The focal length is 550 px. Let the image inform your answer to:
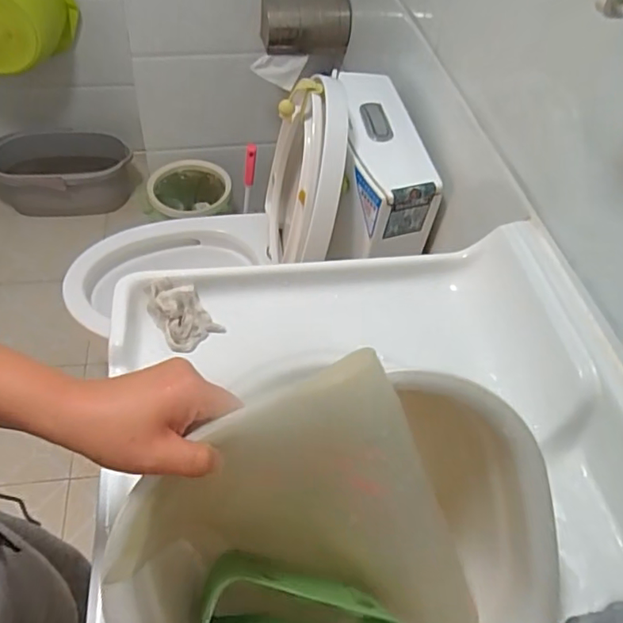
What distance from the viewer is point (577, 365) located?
57.5 cm

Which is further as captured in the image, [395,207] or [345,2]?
[345,2]

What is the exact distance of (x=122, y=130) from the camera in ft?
5.910

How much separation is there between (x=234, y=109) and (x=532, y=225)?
1250 mm

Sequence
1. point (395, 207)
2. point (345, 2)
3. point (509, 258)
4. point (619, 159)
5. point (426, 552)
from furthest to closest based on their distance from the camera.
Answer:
point (345, 2), point (395, 207), point (509, 258), point (619, 159), point (426, 552)

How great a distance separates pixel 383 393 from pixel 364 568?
208 mm

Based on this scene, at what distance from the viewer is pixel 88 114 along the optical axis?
1.767 metres

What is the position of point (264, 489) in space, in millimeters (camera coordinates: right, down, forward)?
(-34, 122, 398)

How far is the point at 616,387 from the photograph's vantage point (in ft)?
1.782

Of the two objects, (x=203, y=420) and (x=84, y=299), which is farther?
(x=84, y=299)

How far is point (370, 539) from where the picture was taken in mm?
436

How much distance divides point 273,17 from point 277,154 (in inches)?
15.59

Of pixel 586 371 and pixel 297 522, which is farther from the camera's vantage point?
pixel 586 371

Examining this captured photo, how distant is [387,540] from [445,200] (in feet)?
1.932

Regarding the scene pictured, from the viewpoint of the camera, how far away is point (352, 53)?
51.24 inches

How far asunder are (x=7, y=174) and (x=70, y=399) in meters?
1.541

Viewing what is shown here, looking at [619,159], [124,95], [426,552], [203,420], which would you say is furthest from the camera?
[124,95]

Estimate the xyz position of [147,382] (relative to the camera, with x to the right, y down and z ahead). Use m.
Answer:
(-0.100, 0.042, 0.333)

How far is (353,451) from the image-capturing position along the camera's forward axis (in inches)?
13.96

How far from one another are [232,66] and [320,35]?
25.3cm

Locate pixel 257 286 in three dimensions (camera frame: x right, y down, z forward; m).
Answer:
(-0.065, -0.032, 0.649)

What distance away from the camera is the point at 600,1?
38.0 cm

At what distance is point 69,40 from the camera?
1533 millimetres
